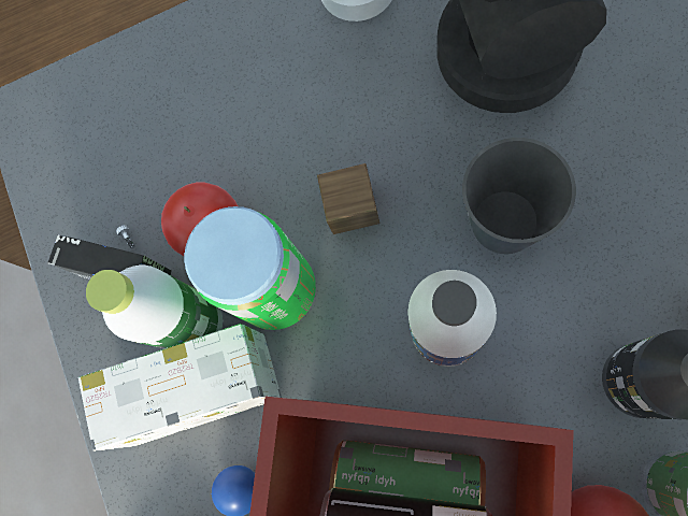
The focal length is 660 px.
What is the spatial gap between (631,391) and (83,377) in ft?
1.447

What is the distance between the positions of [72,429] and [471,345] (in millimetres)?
852

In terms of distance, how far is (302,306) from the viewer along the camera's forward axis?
594 mm

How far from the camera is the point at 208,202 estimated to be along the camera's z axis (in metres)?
0.594

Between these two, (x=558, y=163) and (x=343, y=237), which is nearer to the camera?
(x=558, y=163)

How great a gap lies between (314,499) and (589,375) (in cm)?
26.7

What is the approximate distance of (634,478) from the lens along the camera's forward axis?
0.560m

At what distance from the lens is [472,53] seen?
62.8 centimetres

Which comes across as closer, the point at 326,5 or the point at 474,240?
the point at 474,240

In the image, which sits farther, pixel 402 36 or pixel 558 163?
pixel 402 36

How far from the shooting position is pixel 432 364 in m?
0.601

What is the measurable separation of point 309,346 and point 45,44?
49.50 inches

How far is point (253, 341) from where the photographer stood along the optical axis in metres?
0.571

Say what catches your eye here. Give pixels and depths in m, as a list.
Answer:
- cup (517,194): 0.623 m
- box (177,388): 0.541 m
- bottle (152,306): 0.495 m
- can (409,472): 0.521 m

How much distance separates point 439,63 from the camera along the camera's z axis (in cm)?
65.8

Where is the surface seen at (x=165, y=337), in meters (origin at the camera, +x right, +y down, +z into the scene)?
(-0.143, 0.063, 0.527)

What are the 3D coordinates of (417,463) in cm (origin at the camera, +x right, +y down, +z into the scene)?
(5.9, 16.4, 52.6)

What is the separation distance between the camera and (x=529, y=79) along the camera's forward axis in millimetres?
615
